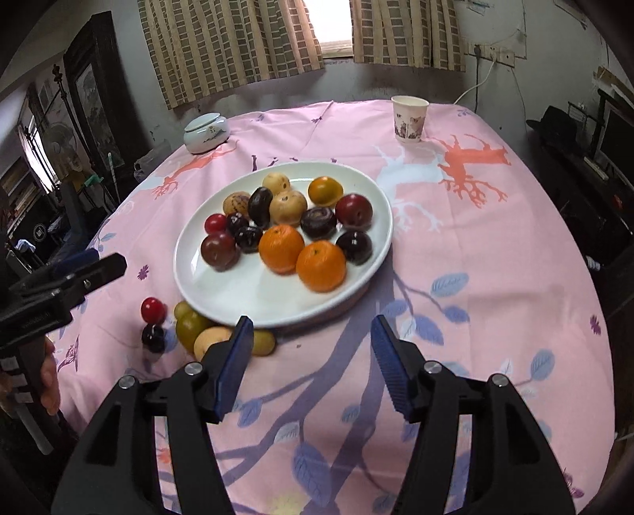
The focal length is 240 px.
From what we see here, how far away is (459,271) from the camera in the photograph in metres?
0.214

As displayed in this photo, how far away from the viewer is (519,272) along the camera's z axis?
19.0 centimetres

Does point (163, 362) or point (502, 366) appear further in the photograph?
point (163, 362)

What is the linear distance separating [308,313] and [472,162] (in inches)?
14.28

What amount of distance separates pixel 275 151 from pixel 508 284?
465mm

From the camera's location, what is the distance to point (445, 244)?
9.38 inches

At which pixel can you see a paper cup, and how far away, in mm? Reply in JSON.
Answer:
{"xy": [409, 119], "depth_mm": 366}

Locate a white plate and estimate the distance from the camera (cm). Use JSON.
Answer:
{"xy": [241, 289], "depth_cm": 24.4}

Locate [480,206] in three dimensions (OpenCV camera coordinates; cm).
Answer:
(21.7, -6.8, 26.0)

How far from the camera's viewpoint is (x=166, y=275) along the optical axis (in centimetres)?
28.7

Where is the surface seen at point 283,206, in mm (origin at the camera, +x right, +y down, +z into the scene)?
(-35, -61, 274)

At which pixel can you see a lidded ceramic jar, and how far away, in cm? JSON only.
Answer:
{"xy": [207, 132], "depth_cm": 53.2}

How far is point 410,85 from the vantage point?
33.09 inches

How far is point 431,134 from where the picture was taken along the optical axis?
405 mm

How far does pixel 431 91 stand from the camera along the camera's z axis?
0.828 m

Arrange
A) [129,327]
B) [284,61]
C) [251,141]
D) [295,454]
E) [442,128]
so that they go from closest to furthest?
[295,454]
[129,327]
[442,128]
[251,141]
[284,61]

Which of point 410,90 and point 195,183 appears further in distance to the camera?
point 410,90

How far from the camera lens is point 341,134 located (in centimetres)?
47.0

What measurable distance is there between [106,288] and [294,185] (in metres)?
0.357

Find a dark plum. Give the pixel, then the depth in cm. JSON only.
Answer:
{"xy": [153, 337], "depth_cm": 20.6}

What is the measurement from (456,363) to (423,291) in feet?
0.247
